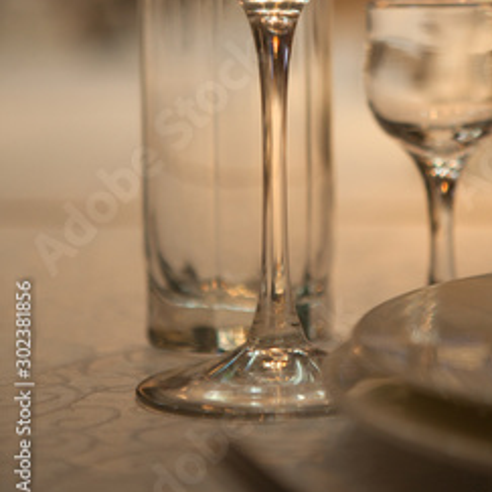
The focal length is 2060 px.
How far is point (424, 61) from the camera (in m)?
0.662
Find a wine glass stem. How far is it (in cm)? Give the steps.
Pixel: (276, 179)
Edges: (272, 13), (276, 341)
Size in the image = sqrt((276 - 272)**2 + (341 - 13)**2) = 328 px
Actual size ~ 9.0 cm
Distance = focal length * actual size / size in the image = 2060 * 9.0 / 328 = 56.5 cm
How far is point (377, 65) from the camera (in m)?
0.669
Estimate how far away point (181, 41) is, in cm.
64.1
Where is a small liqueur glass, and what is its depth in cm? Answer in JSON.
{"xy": [438, 92], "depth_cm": 65.7}
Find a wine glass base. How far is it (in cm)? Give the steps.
Pixel: (243, 385)
Edges: (136, 393), (322, 379)
Size in the image = sqrt((322 - 136)**2 + (393 - 379)**2) = 187 px
Actual size ~ 5.0 cm
Distance = focal length * actual size / size in the image = 2060 * 5.0 / 187 = 55.1 cm
